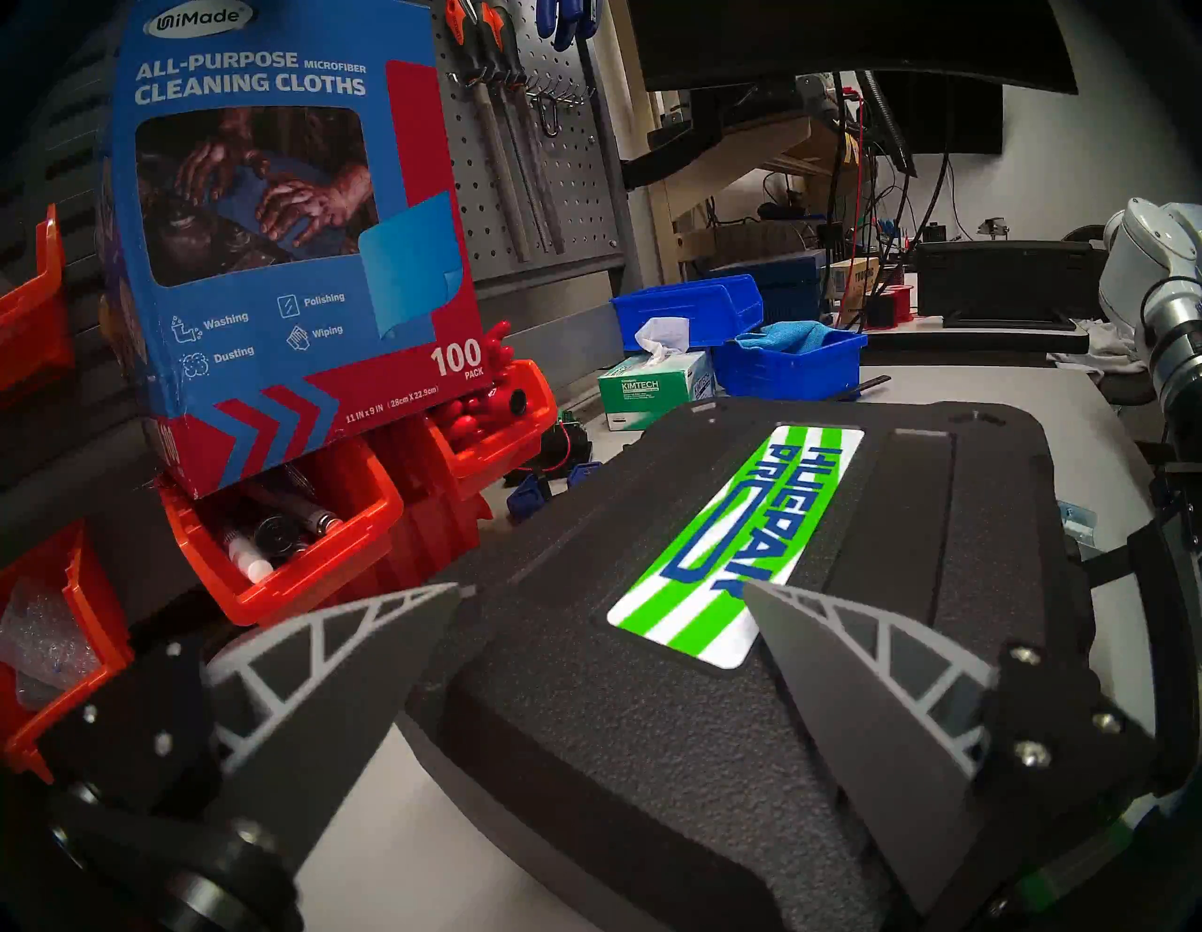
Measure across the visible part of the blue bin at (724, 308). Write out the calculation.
Actual span ≈ 8.4 cm
Edges: (684, 282), (694, 347)
Span in pixels = √((694 - 684)² + (347 - 282)²) = 66 px
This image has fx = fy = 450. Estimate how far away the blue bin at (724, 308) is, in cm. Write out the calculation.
Depth = focal length · actual span / span in pixels = 450 · 8.4 / 66 = 57.3 cm
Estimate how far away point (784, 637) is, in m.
0.093
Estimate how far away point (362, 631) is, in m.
0.079
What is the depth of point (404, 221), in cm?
23.1
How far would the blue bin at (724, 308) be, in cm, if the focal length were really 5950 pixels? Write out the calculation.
Depth = focal length · actual span / span in pixels = 5950 · 8.4 / 66 = 757.3 cm
